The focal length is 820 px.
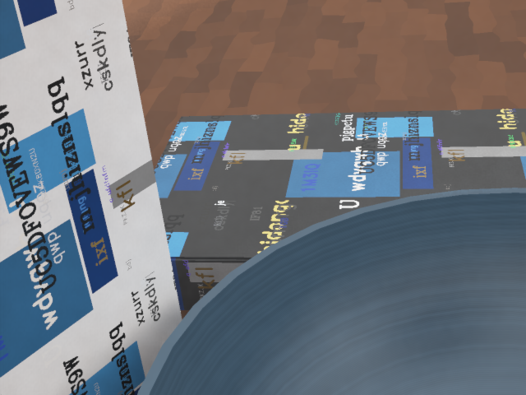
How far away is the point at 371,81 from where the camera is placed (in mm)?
503

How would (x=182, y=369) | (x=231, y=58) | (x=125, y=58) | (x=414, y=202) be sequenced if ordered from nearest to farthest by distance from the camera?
(x=125, y=58), (x=182, y=369), (x=414, y=202), (x=231, y=58)

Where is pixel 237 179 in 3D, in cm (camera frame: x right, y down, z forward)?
(-1.2, -0.8, 36.5)

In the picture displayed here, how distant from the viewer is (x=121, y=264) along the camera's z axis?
214 mm

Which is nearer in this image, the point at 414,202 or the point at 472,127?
the point at 414,202

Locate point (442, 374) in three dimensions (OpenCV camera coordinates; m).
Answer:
(0.058, 0.057, 0.266)

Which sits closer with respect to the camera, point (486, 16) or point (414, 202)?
point (414, 202)

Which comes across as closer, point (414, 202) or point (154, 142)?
point (414, 202)

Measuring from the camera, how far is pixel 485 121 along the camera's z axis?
39.0cm

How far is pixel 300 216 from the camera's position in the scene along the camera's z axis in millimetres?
335

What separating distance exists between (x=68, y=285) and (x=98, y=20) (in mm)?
64

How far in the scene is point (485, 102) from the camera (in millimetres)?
464

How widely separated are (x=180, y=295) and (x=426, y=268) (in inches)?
4.14

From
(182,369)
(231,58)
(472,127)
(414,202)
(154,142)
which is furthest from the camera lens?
(231,58)

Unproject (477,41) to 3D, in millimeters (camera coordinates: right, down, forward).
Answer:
(142, -103, 541)

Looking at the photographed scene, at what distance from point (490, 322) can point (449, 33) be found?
0.331m

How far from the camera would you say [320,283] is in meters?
0.259

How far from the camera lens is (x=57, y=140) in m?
0.187

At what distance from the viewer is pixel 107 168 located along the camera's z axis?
20.1cm

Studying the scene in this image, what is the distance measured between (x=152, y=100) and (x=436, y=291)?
285mm

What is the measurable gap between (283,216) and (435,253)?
8.3 centimetres

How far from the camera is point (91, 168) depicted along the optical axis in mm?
197

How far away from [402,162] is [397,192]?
2.6 cm
